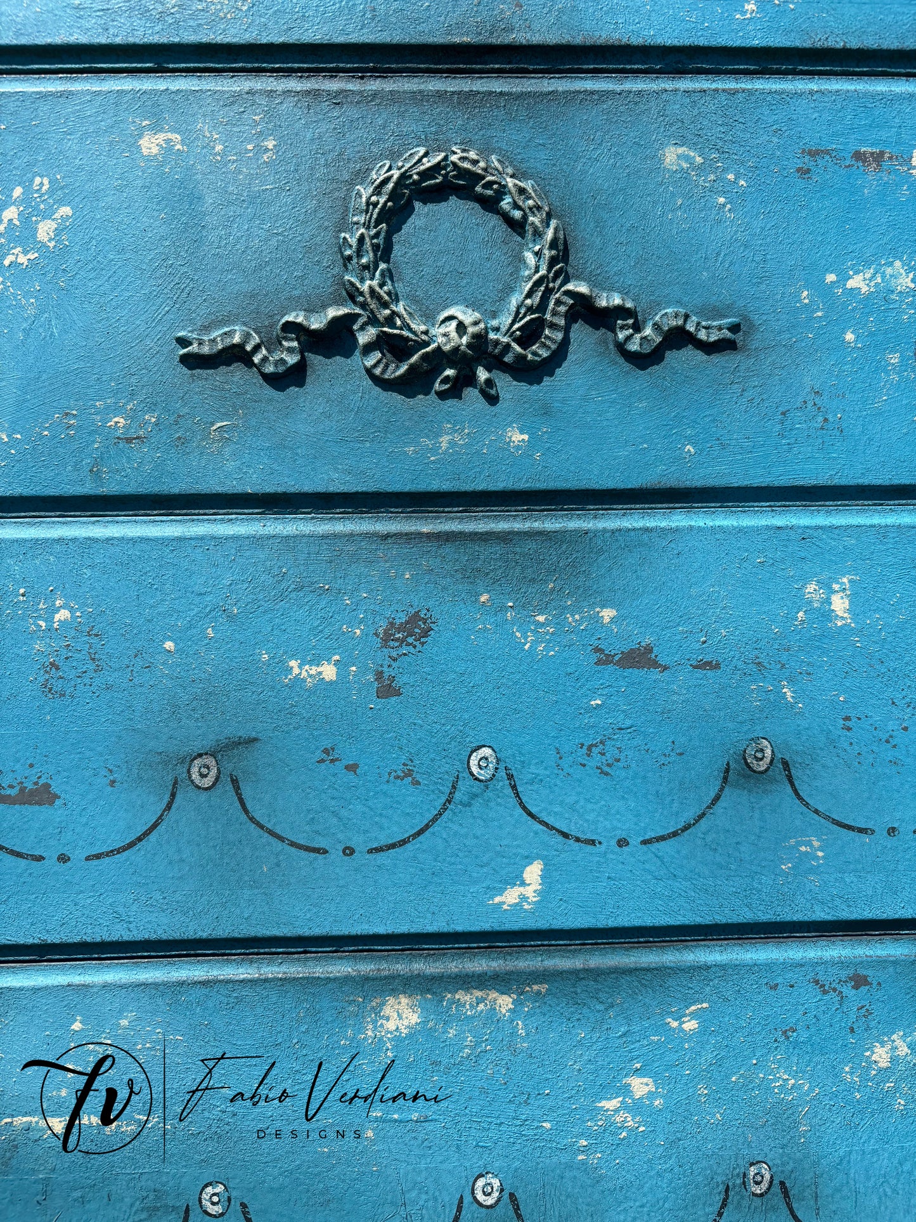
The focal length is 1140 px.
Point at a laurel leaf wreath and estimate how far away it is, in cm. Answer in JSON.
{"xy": [482, 189], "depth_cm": 46.7}
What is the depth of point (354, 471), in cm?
47.4
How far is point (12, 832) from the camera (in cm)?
47.1
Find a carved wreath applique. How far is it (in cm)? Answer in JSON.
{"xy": [459, 324], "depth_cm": 46.8}
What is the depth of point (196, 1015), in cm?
47.3
